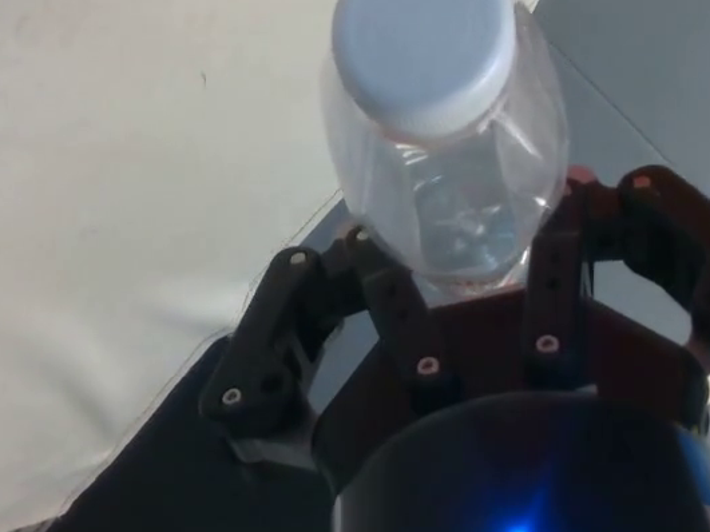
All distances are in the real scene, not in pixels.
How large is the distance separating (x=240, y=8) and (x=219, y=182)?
16.2 cm

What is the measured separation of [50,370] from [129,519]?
434 mm

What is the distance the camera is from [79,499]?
3.236ft

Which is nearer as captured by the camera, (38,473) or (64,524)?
(38,473)

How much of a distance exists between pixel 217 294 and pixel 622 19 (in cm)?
79.2

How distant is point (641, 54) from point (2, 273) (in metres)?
0.986

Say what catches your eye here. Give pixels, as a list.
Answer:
- bottle [443, 151]

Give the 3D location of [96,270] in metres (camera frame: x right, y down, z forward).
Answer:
(-0.183, 0.003, 0.581)

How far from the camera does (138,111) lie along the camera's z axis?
0.469 metres

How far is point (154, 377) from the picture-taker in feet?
2.692

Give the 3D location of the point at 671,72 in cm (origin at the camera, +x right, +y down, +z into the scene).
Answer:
(45.2, -27.5, 117.5)

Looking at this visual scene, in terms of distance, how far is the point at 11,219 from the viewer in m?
0.474

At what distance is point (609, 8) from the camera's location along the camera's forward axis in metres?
1.216

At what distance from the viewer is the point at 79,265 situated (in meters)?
0.560

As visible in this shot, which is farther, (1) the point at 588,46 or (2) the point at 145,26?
(1) the point at 588,46

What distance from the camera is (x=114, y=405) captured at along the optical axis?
811 mm

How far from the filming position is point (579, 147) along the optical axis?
126.1cm

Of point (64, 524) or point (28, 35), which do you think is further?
point (64, 524)
